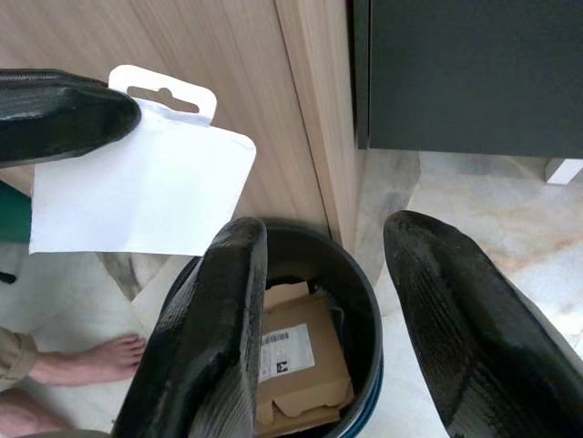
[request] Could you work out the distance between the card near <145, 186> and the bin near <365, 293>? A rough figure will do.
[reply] about 34 centimeters
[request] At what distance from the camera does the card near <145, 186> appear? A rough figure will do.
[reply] about 20 centimeters
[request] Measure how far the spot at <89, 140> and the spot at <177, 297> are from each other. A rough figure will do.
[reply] about 11 centimeters
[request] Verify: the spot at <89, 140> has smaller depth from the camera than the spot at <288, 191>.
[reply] yes
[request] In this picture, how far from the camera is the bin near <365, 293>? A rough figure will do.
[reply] about 47 centimeters
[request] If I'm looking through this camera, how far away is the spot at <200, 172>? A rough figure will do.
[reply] about 21 centimeters
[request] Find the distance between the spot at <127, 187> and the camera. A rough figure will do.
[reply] about 19 centimeters
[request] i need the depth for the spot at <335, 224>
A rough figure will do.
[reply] about 54 centimeters
